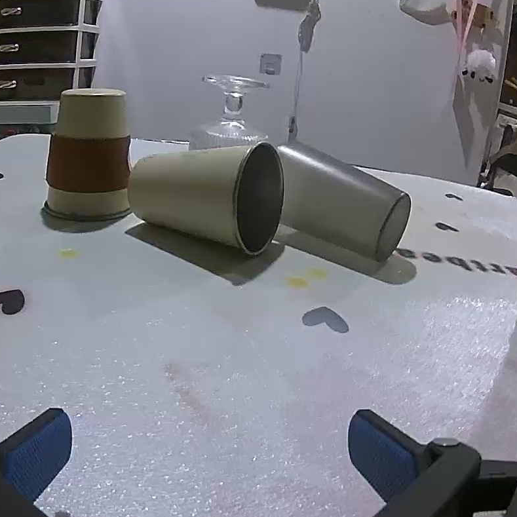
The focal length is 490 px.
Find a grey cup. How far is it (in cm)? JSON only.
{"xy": [343, 211], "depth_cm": 35.6}
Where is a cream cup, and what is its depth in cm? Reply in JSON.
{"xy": [208, 198], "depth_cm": 32.2}
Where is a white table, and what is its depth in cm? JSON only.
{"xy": [211, 335], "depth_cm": 26.0}
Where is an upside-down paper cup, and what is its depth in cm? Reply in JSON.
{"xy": [88, 155], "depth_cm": 37.0}
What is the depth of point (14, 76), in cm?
99.0
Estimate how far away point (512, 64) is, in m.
2.702
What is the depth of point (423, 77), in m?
1.117
